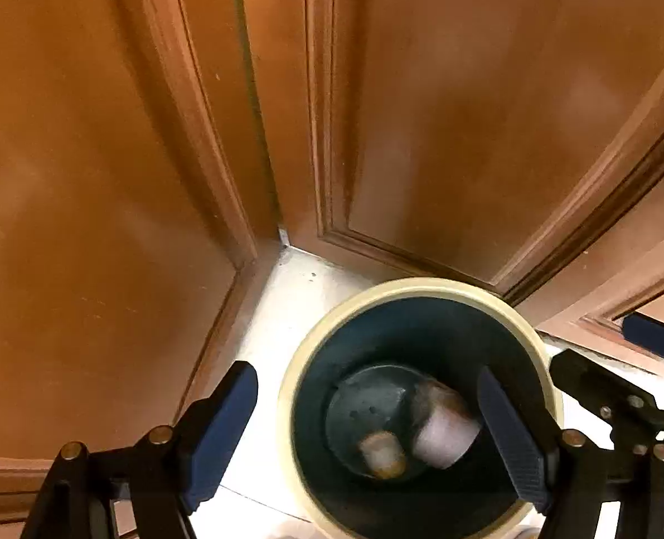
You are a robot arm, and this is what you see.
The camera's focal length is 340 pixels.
Input: What's the range from the camera to the trash bin at [291, 391]?
Output: Approximately 22.7 cm
Input: Looking at this photo, what's the depth of the spot at [275, 313]?
Output: Approximately 50.7 cm
Input: What's the depth of the spot at [104, 261] in this frame?
Output: Approximately 16.6 cm
Input: Find the depth of the spot at [563, 174].
Output: Approximately 18.7 cm
Input: what is distance of the spot at [425, 78] to the camera
Output: Approximately 17.9 cm
Input: Is the spot at [431, 233] at less than 60 cm from the camera? Reply YES or NO.
Output: YES
